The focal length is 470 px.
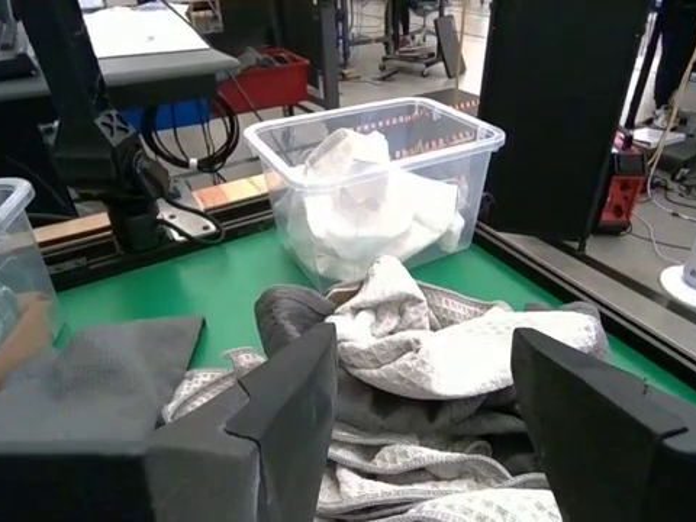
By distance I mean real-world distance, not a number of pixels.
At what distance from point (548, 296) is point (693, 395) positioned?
0.542 ft

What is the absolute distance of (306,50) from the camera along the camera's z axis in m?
2.87

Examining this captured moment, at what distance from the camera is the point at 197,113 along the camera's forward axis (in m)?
1.53

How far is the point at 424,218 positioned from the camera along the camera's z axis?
0.54m

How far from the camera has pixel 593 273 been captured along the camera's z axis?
1.92 metres

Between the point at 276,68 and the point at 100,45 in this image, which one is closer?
the point at 100,45

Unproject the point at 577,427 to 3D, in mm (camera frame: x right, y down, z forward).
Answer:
(39, 28, 77)

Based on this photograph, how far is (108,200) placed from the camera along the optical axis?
1.828 feet

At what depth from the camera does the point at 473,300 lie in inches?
15.48

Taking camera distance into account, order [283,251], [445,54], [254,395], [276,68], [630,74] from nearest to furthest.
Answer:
1. [254,395]
2. [283,251]
3. [630,74]
4. [276,68]
5. [445,54]

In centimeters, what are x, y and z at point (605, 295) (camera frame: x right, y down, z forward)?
(103.2, 13.7, 179.9)

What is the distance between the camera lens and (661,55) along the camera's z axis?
291.9cm

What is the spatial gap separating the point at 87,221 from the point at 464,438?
23.24 inches

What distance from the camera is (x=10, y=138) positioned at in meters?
0.78

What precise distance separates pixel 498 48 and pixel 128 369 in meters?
1.75

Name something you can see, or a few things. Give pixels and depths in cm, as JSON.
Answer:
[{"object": "plain white towel", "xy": [370, 203], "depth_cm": 48.8}]

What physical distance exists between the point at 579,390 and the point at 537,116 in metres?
1.96

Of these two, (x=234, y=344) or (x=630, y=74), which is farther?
(x=630, y=74)
